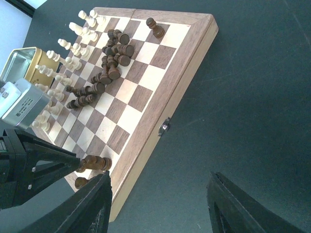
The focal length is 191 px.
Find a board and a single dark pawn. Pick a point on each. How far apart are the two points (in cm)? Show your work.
Board: at (146, 124), depth ≈ 23.0 cm
Single dark pawn: at (154, 27), depth ≈ 24.7 cm
Gap across the image ≈ 12.6 cm
Depth gap = 24.7 - 23.0 = 1.7 cm
Straight-line distance = sqrt(gap across the image^2 + depth gap^2) = sqrt(12.6^2 + 1.7^2) = 12.7 cm
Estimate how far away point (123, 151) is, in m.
0.24
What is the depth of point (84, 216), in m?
0.06
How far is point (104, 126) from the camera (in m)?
0.27
